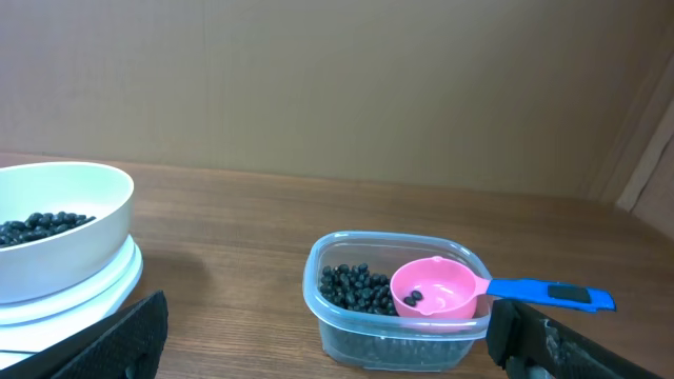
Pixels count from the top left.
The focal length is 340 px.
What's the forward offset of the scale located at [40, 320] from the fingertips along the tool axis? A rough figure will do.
About 0.13m along the axis.
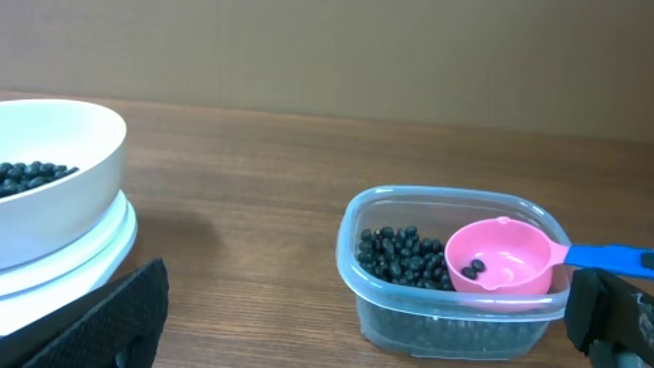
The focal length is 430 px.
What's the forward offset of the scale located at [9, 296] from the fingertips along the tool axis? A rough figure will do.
About 0.13m along the axis.
